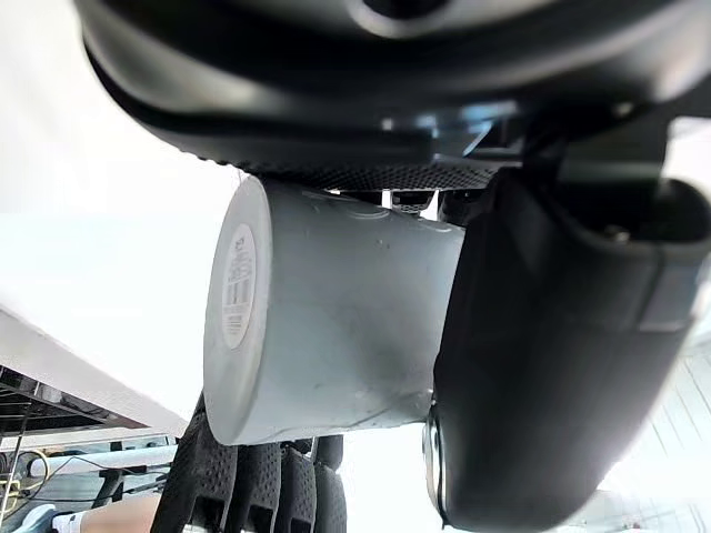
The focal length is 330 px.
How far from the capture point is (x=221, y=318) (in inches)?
3.33

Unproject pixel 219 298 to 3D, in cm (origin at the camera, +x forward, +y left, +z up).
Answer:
(8.8, 4.0, -0.4)

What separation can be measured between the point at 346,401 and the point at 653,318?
58 mm

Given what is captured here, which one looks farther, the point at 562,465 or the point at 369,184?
the point at 369,184

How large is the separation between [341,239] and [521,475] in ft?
0.18

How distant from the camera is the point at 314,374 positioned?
0.07 m

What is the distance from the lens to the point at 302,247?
6.8cm

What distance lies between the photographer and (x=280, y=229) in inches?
2.63

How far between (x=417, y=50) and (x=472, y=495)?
2.90 inches

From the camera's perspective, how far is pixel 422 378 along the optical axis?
8.0cm

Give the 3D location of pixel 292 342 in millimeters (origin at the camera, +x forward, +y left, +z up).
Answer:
(67, 16, -12)

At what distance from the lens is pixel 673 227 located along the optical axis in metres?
0.04

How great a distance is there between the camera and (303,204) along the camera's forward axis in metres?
0.07

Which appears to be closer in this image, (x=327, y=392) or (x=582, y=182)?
(x=582, y=182)

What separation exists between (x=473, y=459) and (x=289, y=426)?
39mm

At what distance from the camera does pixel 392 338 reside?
7.6cm

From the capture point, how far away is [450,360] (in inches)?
2.45

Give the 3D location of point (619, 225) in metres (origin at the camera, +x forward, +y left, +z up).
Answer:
(0.042, -0.031, 0.007)

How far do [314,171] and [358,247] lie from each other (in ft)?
0.06

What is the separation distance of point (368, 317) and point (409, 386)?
2.1cm
